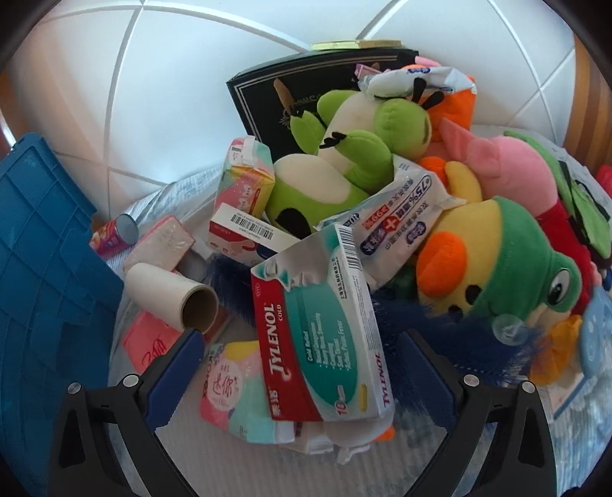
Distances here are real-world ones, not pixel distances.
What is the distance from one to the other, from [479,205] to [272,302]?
6.35 inches

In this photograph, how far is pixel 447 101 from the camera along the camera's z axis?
172mm

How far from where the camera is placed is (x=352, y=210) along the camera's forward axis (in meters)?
0.17

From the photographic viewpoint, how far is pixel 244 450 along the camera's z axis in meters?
0.17

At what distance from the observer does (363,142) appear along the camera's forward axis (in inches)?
6.27

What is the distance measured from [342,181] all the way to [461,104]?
17.8cm

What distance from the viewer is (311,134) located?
24.1cm

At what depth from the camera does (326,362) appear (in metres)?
0.11

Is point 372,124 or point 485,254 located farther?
point 372,124

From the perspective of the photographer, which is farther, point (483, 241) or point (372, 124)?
point (372, 124)

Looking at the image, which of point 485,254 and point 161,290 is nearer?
point 485,254

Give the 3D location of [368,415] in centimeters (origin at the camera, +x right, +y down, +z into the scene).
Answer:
(3.2, 7.5, 9.4)

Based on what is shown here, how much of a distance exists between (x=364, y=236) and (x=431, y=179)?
0.236 ft

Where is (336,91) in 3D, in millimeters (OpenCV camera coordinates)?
(40, -197, 220)

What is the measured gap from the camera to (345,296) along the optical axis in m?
0.12

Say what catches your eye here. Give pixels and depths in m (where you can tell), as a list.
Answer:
- green-headed plush (497, 263): 0.103 m
- wet-wipe pack (401, 218): 0.166 m
- black box (267, 95): 0.273 m
- cardboard tube (172, 298): 0.164 m
- blue container (42, 244)
- pastel tissue pack (237, 390): 0.140 m

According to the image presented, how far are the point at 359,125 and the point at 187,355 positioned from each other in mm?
216

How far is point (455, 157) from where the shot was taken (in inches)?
7.96
